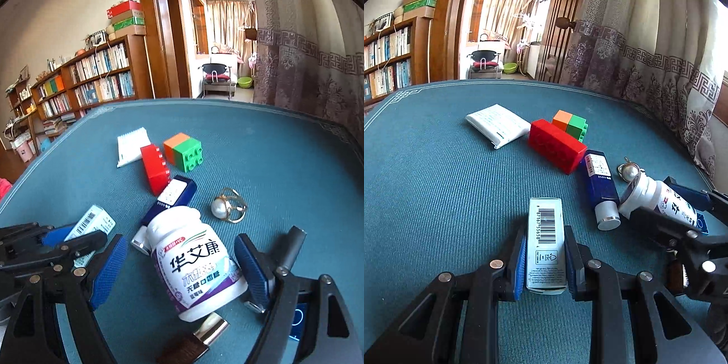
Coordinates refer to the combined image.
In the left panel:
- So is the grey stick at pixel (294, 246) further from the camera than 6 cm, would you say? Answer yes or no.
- yes
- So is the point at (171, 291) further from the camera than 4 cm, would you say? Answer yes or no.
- yes
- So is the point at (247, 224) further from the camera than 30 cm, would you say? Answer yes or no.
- no
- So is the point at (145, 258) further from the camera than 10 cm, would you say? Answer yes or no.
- yes
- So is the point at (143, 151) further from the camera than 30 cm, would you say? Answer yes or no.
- no
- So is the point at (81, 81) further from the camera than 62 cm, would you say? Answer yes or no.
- yes
